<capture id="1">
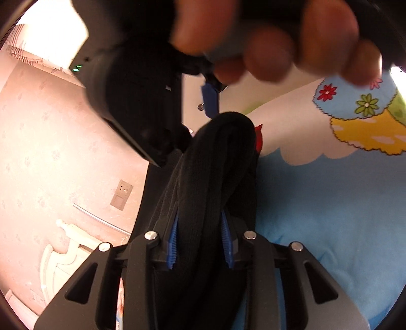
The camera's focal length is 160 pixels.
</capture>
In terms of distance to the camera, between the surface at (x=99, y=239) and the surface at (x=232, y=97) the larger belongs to the surface at (x=99, y=239).
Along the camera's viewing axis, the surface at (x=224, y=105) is 11.2 inches out.
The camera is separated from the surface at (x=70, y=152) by 30.0 inches.
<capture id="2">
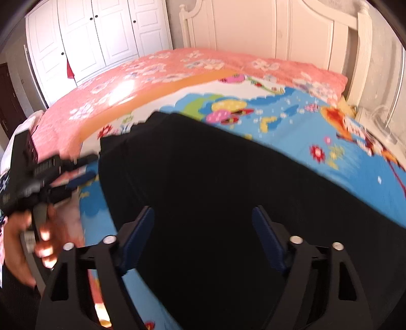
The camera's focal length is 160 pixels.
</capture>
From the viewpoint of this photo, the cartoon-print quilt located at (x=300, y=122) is 10.6 inches away.
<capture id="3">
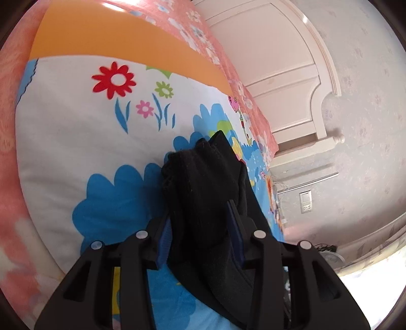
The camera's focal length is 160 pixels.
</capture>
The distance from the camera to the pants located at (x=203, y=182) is 5.0 inches.
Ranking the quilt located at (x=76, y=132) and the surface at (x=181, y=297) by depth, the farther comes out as the surface at (x=181, y=297).
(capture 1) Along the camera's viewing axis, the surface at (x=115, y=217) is 34.0 inches out.
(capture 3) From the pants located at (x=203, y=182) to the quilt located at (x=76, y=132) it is 4.0 inches.
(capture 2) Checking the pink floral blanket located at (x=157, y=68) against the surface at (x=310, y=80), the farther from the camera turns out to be the pink floral blanket located at (x=157, y=68).
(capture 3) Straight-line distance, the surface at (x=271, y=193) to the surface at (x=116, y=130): 22.8 inches.
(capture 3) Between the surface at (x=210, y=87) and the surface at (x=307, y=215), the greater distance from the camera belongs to the surface at (x=307, y=215).
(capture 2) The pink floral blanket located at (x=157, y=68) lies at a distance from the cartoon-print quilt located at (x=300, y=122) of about 32.0 inches.
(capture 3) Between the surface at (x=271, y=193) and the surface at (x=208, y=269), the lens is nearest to the surface at (x=208, y=269).
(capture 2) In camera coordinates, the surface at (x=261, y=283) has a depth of 4.1 inches.
